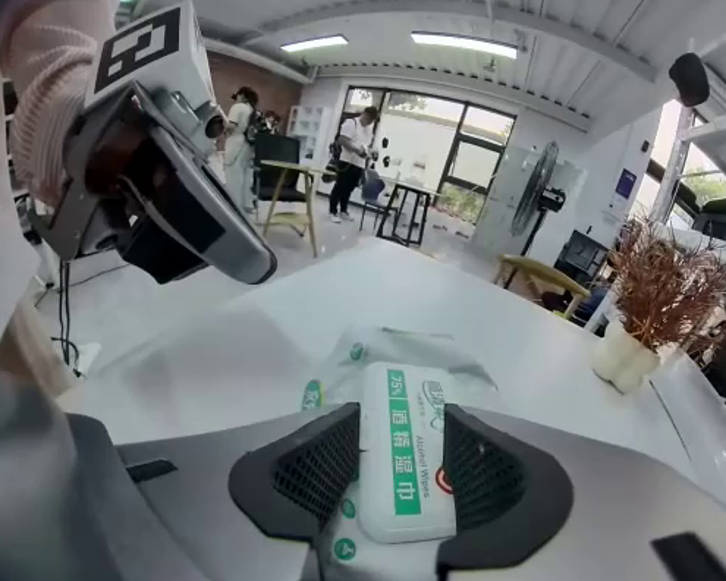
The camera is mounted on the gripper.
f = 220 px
(1) What's the camera depth reading for the hard white lid at (402,467)?
Solution: 8.4 centimeters
(2) What distance separates the spot at (333,316) from the camera?
Solution: 23.0 centimeters
(3) distance from camera to the spot at (461,185)?
Solution: 350.9 centimeters
(4) Looking from the camera, how much further away is the spot at (584,248) than the spot at (591,314)?
Solution: 157.9 centimeters
(5) Which is the far one, the spot at (270,257) or the spot at (581,166)?
Solution: the spot at (581,166)
(6) More than 70 centimeters between the camera and the spot at (430,263)? Yes or no?
Solution: no
